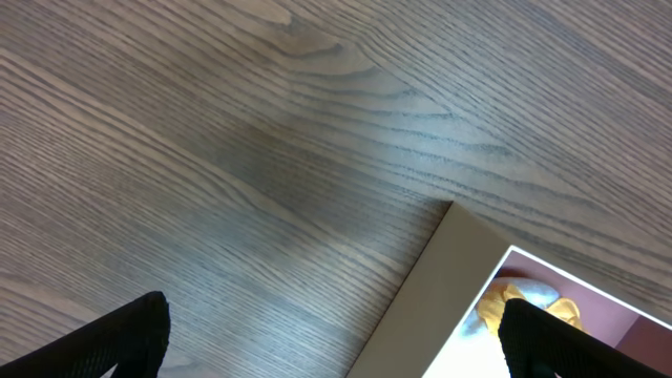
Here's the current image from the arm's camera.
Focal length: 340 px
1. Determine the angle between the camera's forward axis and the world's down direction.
Roughly 11 deg.
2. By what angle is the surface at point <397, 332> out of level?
Roughly 90 deg.
